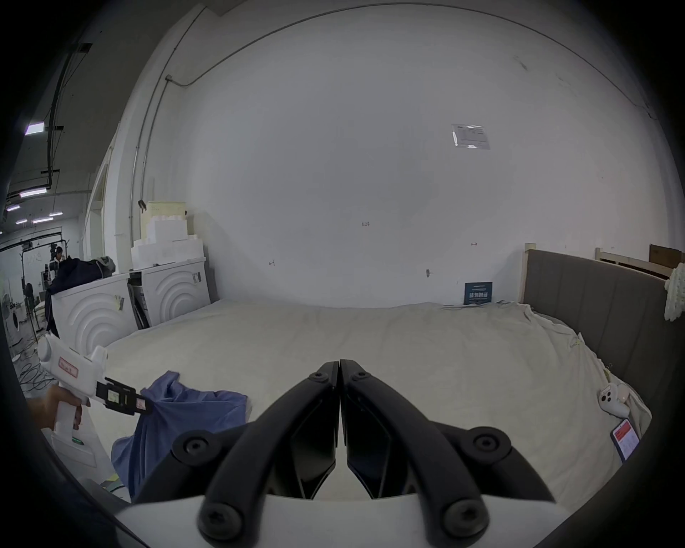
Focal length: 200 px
Which lies at the greater depth: point (241, 178) or point (314, 129)?
Answer:
point (241, 178)
Which lies at the greater depth: point (230, 143) or point (436, 171)?
Answer:
point (230, 143)
Kindly provide the distance between point (314, 129) and point (241, 178). (Unit: cm) A rough figure will do. Leave out the unit.
Answer:
64
Does the gap between the lens and point (221, 162) exceed 300 centimeters?
Answer:
no
Give me the direct distance from point (350, 279) to point (436, 171). (Unit: cm) A rough figure will do. Leave out the unit.
Answer:
80
How far is point (279, 171) from where the picture was taken, in cm? A rough figure will do. Leave out the unit.
Answer:
119
